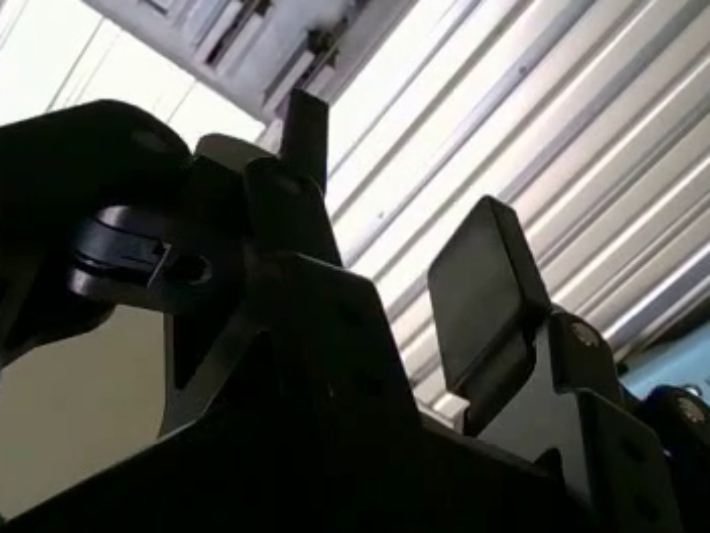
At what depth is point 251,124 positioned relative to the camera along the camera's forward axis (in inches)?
14.53

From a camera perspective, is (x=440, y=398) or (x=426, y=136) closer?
(x=426, y=136)

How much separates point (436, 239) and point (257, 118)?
11.0cm

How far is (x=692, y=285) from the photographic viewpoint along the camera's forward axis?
41.8 cm

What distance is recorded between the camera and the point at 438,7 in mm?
339

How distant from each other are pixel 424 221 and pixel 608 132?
97mm

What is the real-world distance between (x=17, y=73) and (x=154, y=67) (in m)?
0.063

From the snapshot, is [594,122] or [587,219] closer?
[594,122]

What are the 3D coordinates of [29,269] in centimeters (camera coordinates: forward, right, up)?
(9.1, -3.7, 0.0)

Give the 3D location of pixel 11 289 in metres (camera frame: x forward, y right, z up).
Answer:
(0.089, -0.038, -0.003)

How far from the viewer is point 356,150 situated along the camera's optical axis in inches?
14.83

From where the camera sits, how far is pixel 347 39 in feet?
1.119

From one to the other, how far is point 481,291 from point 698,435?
44 mm

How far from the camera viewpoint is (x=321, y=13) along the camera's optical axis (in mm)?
335

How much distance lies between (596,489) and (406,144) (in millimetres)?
301

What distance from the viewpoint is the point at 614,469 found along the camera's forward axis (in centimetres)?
8.8

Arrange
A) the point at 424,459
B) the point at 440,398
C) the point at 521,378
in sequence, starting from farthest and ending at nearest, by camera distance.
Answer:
the point at 440,398 → the point at 521,378 → the point at 424,459

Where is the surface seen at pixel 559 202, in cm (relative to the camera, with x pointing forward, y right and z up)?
(39.2, 10.1, 3.1)

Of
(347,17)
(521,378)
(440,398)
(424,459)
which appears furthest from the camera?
(440,398)

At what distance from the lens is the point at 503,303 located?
13.1cm

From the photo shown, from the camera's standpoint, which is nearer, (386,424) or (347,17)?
(386,424)

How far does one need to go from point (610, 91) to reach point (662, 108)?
0.027 metres

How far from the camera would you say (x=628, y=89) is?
1.176 ft
